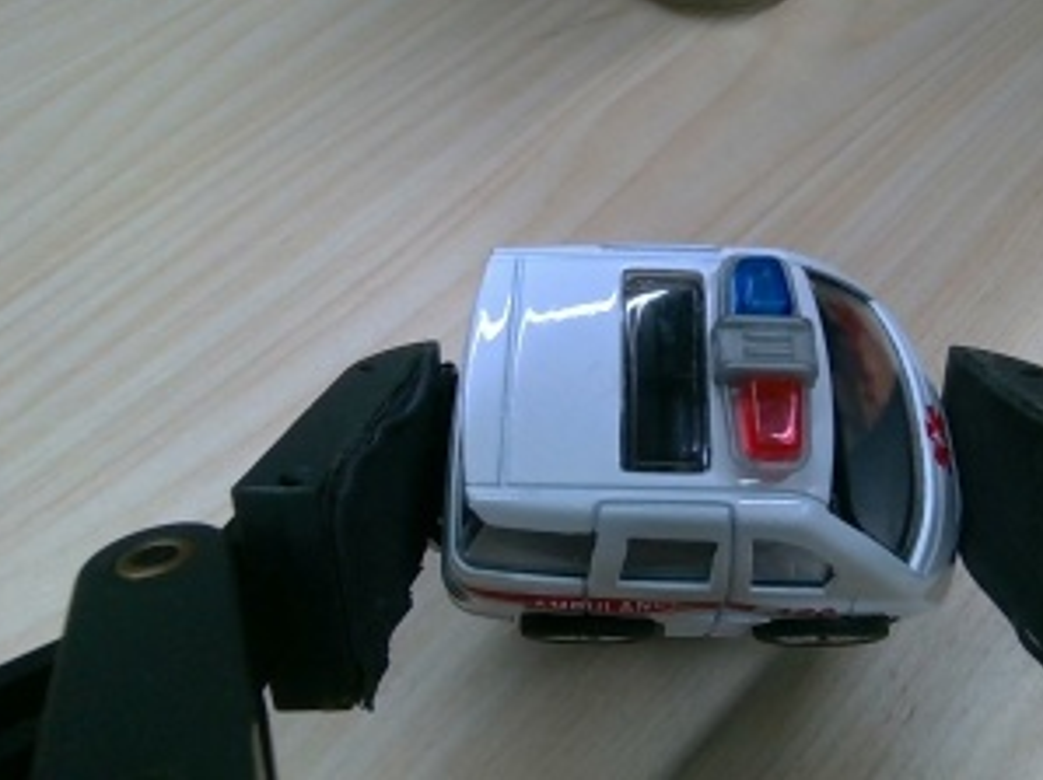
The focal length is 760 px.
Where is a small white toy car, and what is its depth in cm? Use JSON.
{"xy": [705, 491], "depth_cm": 7.1}
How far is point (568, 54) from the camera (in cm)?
18.5
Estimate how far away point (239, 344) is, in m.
0.149
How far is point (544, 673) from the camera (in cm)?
12.0
